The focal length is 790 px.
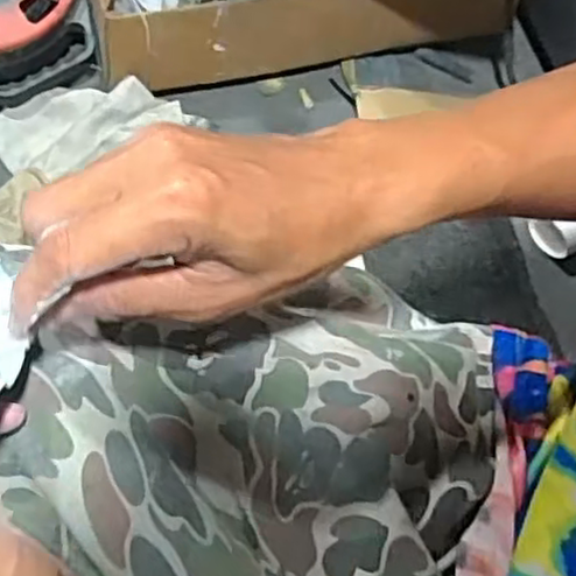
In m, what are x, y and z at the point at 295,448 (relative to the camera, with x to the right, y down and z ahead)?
(0.001, 0.073, 0.379)

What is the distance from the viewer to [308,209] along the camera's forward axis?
30.4 centimetres

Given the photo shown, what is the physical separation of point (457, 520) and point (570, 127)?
0.634ft

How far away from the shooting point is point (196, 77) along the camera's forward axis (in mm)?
861

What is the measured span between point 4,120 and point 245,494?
23.84 inches

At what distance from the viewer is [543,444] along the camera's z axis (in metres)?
0.44

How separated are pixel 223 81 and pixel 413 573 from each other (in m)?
0.62

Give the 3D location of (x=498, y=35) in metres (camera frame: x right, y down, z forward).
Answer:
(0.240, -0.301, 0.981)

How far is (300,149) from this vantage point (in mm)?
321

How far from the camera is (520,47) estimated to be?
38.88 inches

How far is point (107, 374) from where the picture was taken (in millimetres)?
345

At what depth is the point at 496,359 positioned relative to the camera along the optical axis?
18.40 inches

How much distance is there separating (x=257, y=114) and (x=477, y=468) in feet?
1.89

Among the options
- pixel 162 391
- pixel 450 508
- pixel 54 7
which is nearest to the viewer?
pixel 162 391

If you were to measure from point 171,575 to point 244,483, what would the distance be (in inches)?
2.42

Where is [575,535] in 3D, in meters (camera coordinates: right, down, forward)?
(0.112, 0.100, 0.366)

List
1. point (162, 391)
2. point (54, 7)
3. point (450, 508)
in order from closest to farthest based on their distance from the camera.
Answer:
point (162, 391) → point (450, 508) → point (54, 7)

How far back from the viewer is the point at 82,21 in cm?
83.0

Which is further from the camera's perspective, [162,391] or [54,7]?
[54,7]

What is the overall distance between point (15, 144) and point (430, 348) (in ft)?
1.86

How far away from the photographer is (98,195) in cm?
28.4
